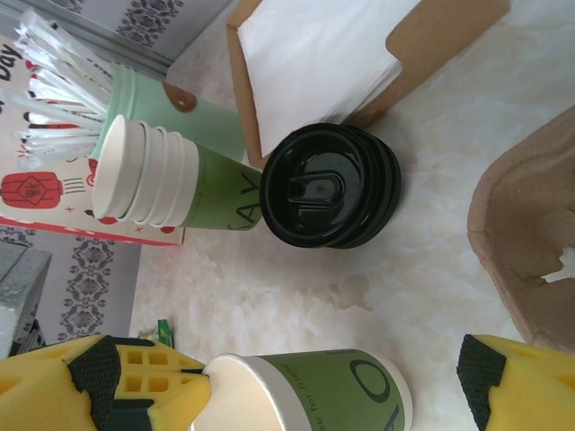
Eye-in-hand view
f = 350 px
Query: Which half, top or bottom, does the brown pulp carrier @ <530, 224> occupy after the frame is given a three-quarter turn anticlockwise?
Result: bottom
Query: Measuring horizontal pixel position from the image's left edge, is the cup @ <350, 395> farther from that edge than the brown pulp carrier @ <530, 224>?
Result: no
